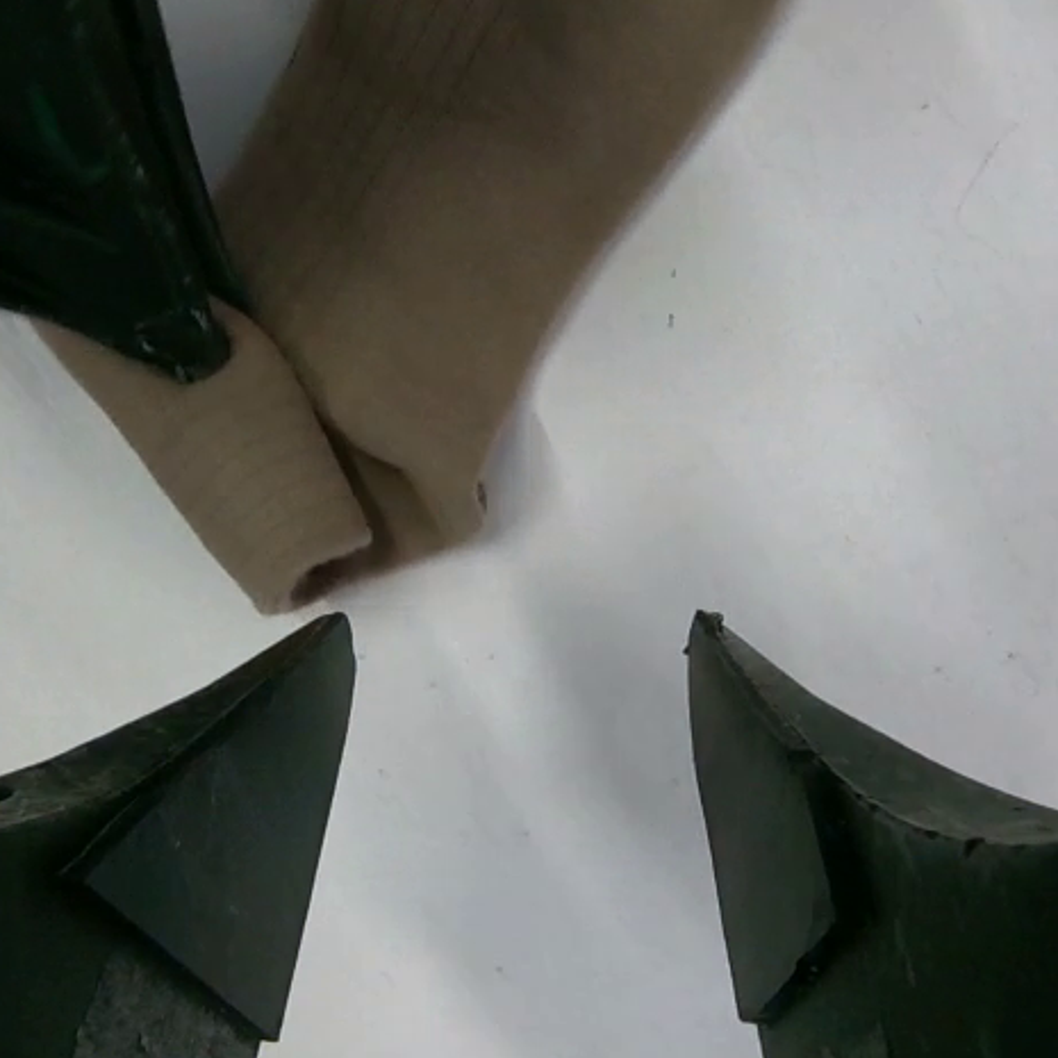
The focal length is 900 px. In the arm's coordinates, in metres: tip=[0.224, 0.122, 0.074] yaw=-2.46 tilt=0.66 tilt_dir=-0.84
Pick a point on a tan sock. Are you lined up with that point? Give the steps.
Tan sock: at (456, 144)
Going straight down, the gripper lands at: (540, 546)
Offset right in the image ≈ -0.018 m
Offset up in the image ≈ 0.089 m
Image right, in the arm's axes = (cos(yaw), sin(yaw)) = (cos(-2.46), sin(-2.46)) = (-0.777, -0.630)
Image up, in the arm's axes = (-sin(yaw), cos(yaw)) = (0.630, -0.777)
Move = offset right × image right + offset up × image up = -0.018 × (-0.777, -0.630) + 0.089 × (0.630, -0.777) = (0.070, -0.058) m
New position = tip + move = (0.224, 0.122) + (0.070, -0.058) = (0.294, 0.064) m
Length of the move = √(0.070² + (-0.058)²) = 0.091 m
Lined up (within 0.02 m)? 0.091 ≥ 0.02, so no
